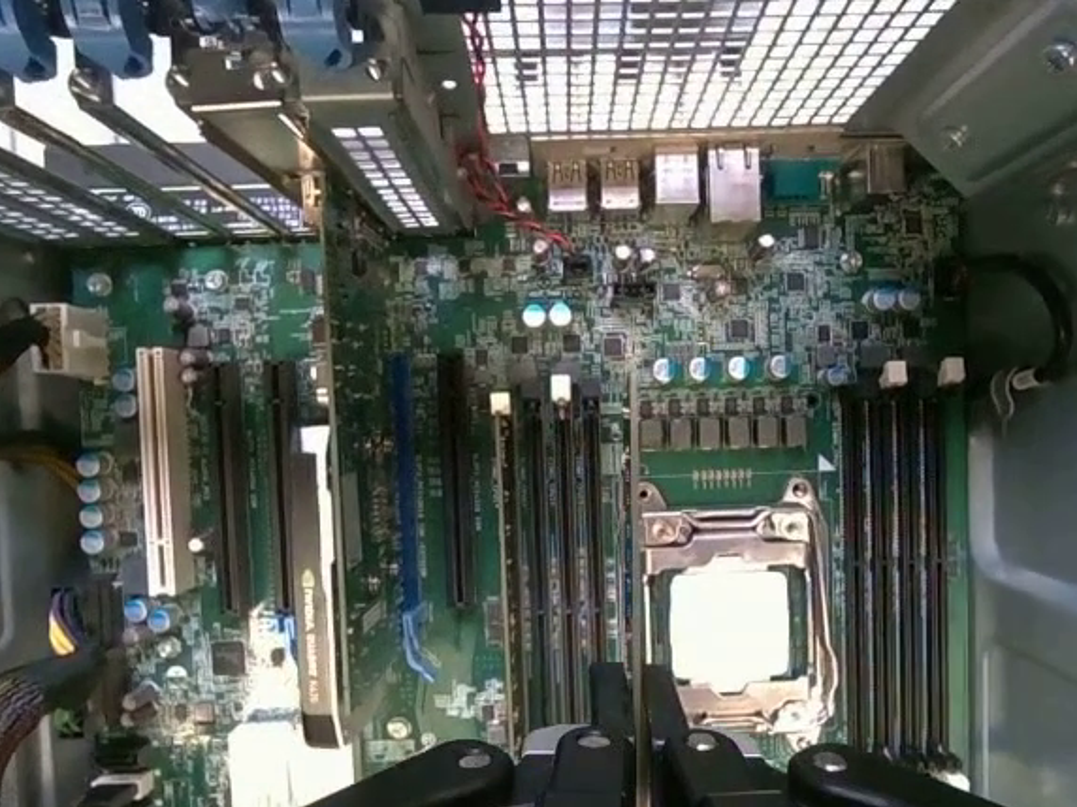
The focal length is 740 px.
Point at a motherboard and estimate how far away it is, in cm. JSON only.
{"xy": [482, 465], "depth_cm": 26.8}
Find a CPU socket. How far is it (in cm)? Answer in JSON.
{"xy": [733, 574], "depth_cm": 26.5}
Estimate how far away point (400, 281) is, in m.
0.267
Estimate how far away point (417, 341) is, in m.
0.267
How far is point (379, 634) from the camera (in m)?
0.229
